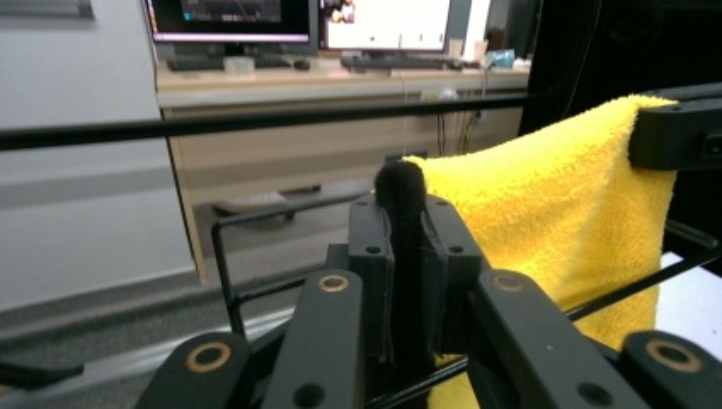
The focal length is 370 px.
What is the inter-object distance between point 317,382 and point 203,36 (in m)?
1.647

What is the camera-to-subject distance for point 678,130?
5.15 inches

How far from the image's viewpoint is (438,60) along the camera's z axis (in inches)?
66.62

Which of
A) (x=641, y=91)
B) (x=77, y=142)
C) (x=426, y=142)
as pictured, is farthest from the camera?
(x=426, y=142)

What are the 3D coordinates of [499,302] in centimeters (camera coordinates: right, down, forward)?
(2.3, 1.7, 6.3)

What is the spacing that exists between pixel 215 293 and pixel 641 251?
1.416 metres

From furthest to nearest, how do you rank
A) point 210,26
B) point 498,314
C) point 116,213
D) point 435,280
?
point 210,26 > point 116,213 > point 435,280 > point 498,314

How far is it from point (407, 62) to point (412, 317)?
1.658 metres

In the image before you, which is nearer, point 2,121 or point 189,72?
point 2,121

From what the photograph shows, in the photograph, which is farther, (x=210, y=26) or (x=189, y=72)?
(x=210, y=26)

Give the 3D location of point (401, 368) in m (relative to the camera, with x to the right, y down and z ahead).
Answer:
(0.010, 0.042, 0.094)

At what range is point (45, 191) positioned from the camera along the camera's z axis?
1060mm

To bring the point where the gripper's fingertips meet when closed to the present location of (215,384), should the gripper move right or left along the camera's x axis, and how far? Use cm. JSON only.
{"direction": "left", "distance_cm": 3.0}

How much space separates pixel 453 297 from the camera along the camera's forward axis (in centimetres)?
7.6

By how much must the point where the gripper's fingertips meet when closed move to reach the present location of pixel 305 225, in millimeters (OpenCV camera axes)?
(-283, 95, 1693)

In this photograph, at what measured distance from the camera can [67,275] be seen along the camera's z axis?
1.189 meters

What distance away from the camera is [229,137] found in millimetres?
1260

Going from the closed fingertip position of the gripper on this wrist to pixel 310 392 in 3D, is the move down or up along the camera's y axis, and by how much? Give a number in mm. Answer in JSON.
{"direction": "down", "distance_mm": 16}

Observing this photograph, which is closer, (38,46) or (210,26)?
(38,46)

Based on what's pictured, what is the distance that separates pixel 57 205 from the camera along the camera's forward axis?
108.8 centimetres

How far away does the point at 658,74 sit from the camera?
1235mm

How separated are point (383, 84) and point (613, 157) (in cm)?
130.6

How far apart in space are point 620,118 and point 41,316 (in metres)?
1.651

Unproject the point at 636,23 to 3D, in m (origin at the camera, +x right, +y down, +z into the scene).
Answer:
(0.918, -0.608, 1.226)

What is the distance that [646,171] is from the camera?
0.148 metres

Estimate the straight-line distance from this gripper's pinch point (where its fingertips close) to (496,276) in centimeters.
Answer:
4.7
